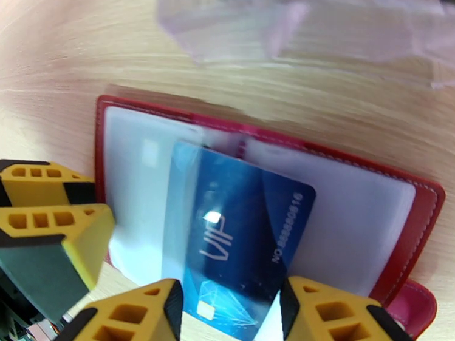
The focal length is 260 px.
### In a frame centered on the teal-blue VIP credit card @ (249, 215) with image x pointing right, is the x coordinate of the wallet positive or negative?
positive

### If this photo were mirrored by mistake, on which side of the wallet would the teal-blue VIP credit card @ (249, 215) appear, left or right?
right

